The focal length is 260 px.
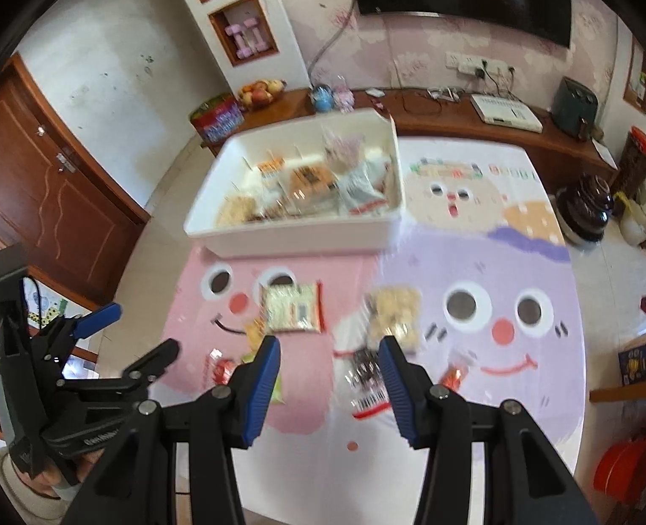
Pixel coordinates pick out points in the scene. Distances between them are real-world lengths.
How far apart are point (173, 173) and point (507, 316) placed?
2.469 m

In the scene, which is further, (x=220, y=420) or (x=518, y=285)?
(x=518, y=285)

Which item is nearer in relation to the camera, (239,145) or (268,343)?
(268,343)

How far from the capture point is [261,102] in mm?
1041

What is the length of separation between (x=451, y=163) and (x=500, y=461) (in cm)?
45.2

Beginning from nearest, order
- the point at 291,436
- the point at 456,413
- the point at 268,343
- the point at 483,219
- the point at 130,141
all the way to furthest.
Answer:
the point at 456,413 < the point at 268,343 < the point at 291,436 < the point at 483,219 < the point at 130,141

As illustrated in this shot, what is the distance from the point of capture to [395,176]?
310 mm

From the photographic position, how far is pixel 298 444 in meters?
0.247

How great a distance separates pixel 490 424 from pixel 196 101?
292.0cm

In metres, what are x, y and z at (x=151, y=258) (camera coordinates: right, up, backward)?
(-1.192, 0.044, -1.510)

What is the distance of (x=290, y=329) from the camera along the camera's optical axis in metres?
0.309

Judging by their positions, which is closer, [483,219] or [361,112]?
[483,219]

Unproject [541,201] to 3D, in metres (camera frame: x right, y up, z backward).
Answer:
(0.363, 0.108, -0.309)

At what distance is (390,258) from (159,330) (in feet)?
4.503

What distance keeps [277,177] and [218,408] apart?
0.429 m

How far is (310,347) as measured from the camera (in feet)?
0.994

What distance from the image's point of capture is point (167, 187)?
1.912 m

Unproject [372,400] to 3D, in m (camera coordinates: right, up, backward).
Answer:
(0.054, -0.150, -0.251)

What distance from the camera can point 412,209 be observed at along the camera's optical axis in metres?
0.362

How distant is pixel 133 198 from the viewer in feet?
5.333

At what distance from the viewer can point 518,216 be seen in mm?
310

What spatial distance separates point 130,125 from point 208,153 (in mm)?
789

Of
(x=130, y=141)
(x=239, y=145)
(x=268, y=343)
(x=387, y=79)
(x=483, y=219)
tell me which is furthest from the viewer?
(x=130, y=141)
